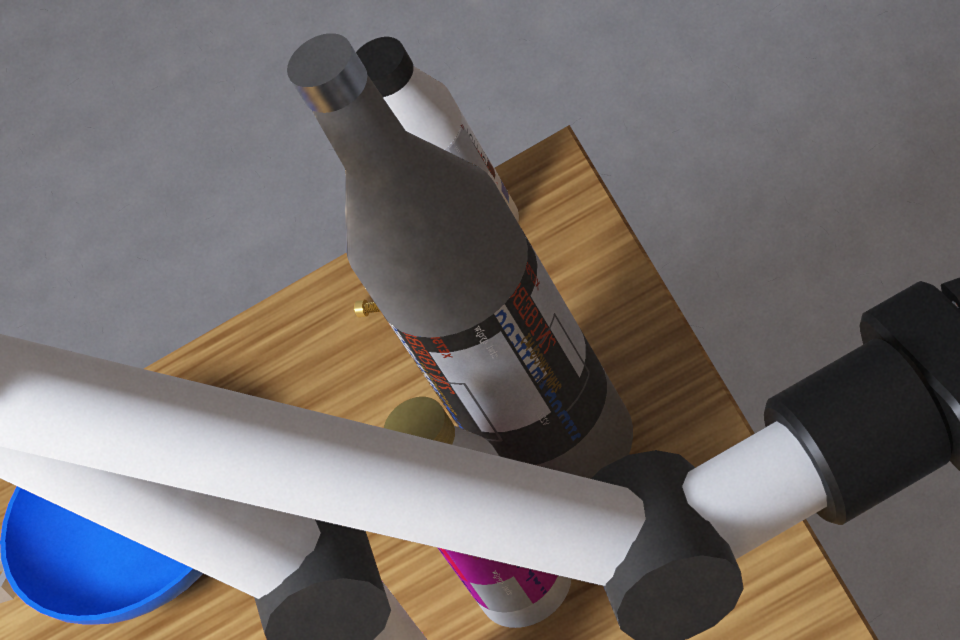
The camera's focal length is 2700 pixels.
### How far is the bottle located at <460, 280> to the surface at <239, 528>? Reply in plain English.
About 0.6 feet apart.

### need distance the surface at <749, 616> to the surface at <934, 270>
Reply in plain English.
It's about 3.8 feet.

### I want to know how far the bottle located at <460, 280> is from the camera. Reply in plain English.
The depth is 4.0 feet.

### Compute the norm of the vector from the surface at <542, 591> to the surface at <657, 177>. Reply in plain English.
It comes to 4.2 feet.

### Distance of the surface at <934, 270> from the lens? Reply in plain English.
Looks like 7.8 feet.

### Give me the depth of the surface at <542, 591>. Reply in plain English.
It's about 4.2 feet away.

### Figure out whether the surface at <857, 508> or the surface at <176, 625> is nearer the camera. Reply in plain English.
The surface at <857, 508>, I think.

